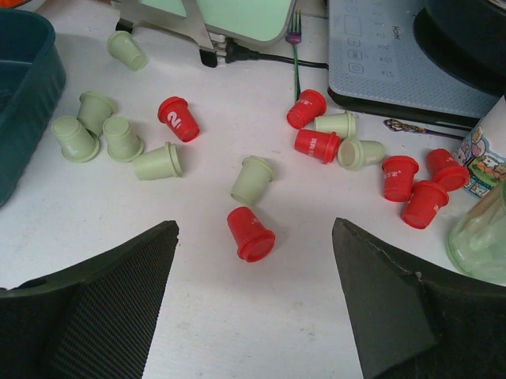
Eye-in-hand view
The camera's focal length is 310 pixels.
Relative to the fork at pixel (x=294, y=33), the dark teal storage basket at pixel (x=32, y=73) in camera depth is closer.
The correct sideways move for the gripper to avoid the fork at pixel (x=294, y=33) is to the left.
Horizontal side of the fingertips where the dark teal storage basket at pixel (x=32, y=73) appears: left
